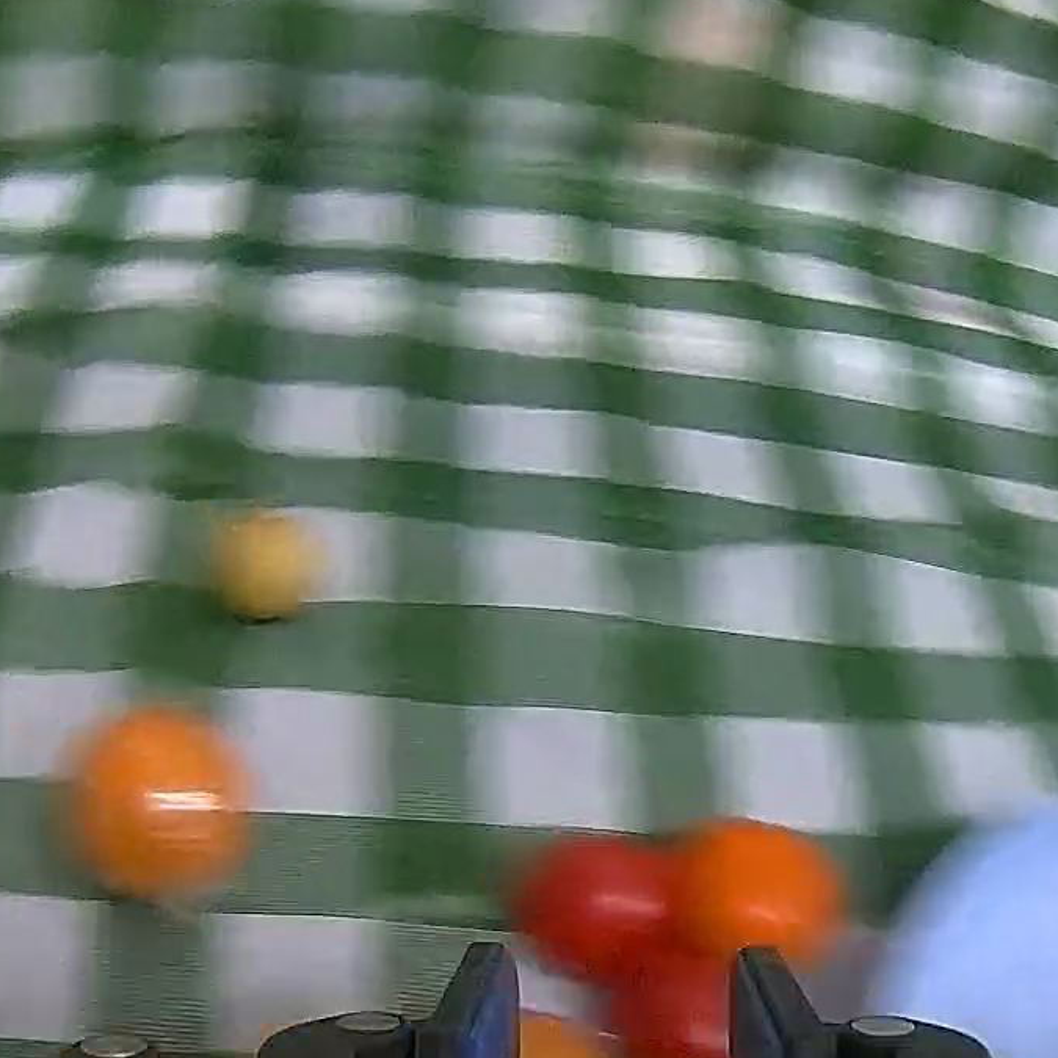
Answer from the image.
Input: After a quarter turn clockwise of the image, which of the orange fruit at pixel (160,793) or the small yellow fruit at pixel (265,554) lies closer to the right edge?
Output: The small yellow fruit.
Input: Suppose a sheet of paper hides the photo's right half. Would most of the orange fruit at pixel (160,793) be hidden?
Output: No.
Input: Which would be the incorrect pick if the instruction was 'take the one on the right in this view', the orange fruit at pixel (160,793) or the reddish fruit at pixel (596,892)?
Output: The orange fruit.
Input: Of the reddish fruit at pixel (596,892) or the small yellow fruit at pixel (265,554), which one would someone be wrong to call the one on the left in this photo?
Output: The reddish fruit.
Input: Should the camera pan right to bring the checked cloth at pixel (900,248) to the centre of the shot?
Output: Yes.
